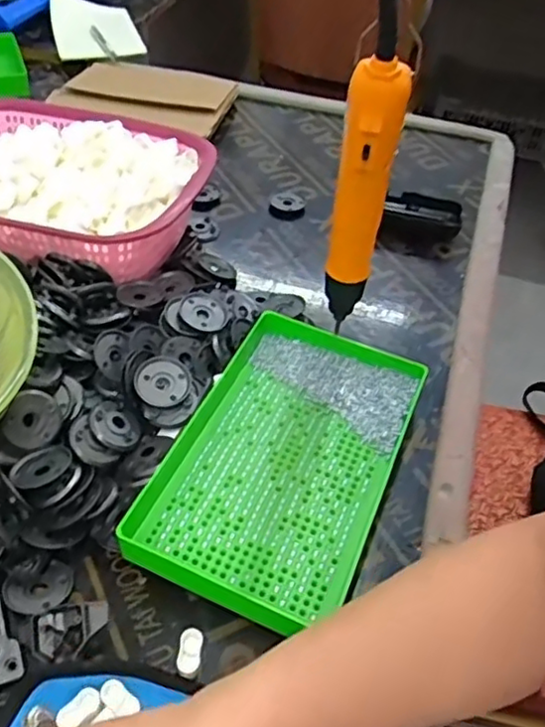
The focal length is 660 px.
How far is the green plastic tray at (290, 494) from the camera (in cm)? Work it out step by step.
Edges: (341, 336), (213, 602)
Actual span ≈ 21.9 cm
Apparent span = √((341 − 213)² + (602 − 336)²) = 295 px
Distance from the camera = focal length × actual span / apparent span = 660 × 21.9 / 295 = 49.0 cm
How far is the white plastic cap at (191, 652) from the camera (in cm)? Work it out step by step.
Edges: (194, 627), (185, 677)
Actual span ≈ 3.1 cm
Apparent span = √((194 − 185)² + (677 − 627)²) = 51 px
Distance from the camera = focal length × actual span / apparent span = 660 × 3.1 / 51 = 40.1 cm
